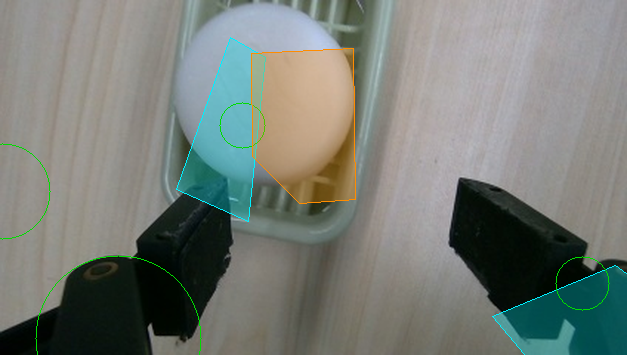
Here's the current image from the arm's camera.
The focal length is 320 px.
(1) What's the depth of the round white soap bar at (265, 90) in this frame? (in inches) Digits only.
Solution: 4.4
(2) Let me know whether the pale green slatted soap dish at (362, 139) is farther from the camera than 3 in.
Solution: yes
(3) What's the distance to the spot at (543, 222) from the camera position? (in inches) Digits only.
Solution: 2.8
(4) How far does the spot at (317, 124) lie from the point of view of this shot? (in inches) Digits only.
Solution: 4.4
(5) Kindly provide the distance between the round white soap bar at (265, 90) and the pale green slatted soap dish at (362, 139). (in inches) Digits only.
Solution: 1.7
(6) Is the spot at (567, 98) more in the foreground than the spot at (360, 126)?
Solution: no
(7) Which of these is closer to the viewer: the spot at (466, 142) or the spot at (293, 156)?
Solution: spot at (293, 156)
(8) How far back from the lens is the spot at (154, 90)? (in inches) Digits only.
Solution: 6.5
